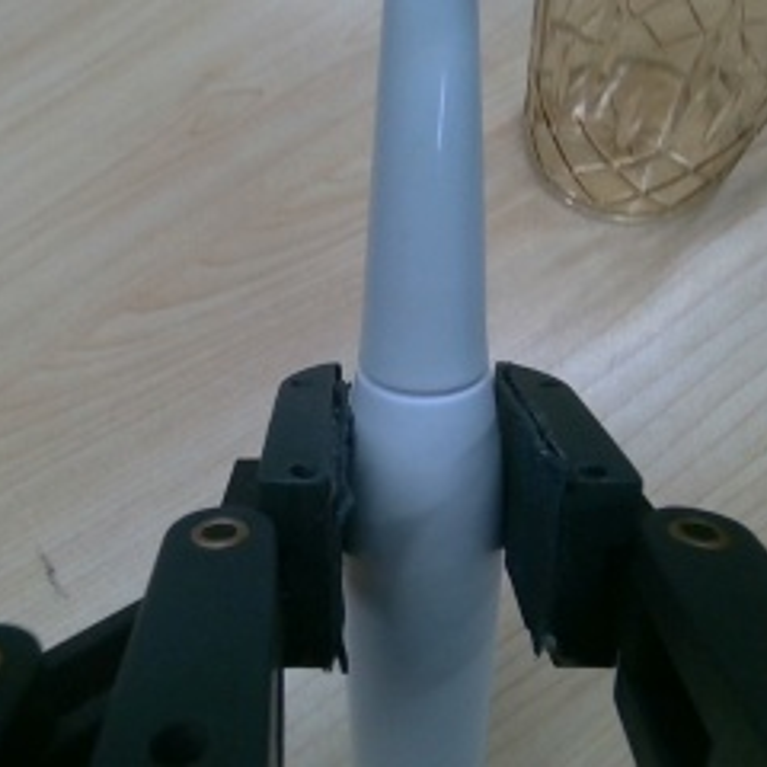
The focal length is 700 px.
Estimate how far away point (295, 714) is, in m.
0.194
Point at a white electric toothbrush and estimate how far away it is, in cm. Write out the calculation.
Pixel: (420, 567)
Edges: (356, 383), (490, 383)
Size in the image = 490 - 356 = 134 px
Physical size: about 1.7 cm
Depth = focal length * physical size / size in the image = 700 * 1.7 / 134 = 8.9 cm
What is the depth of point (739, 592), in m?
0.062
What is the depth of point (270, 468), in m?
0.079
